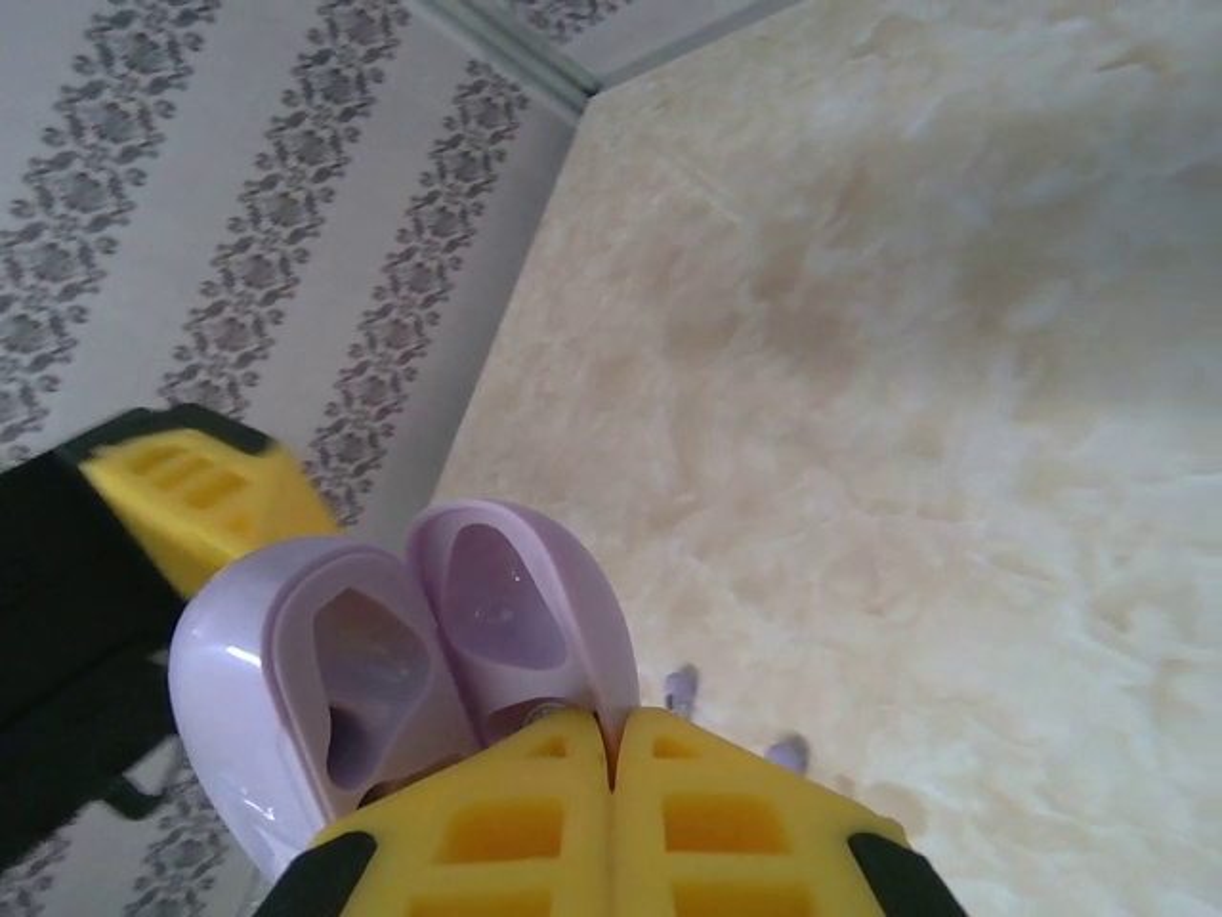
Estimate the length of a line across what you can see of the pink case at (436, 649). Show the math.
Actual size ≈ 5.0 cm
Edges: (186, 745), (607, 584)
Size in the image = √((607 - 186)² + (745 - 584)²) = 451 px
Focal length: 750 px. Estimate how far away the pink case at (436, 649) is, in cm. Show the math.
Distance from the camera = focal length × actual size / size in the image = 750 × 5.0 / 451 = 8.3 cm
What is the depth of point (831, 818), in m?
0.065
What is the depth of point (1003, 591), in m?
0.269
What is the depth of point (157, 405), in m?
0.635
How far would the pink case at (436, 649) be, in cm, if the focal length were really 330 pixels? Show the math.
Distance from the camera = focal length × actual size / size in the image = 330 × 5.0 / 451 = 3.7 cm
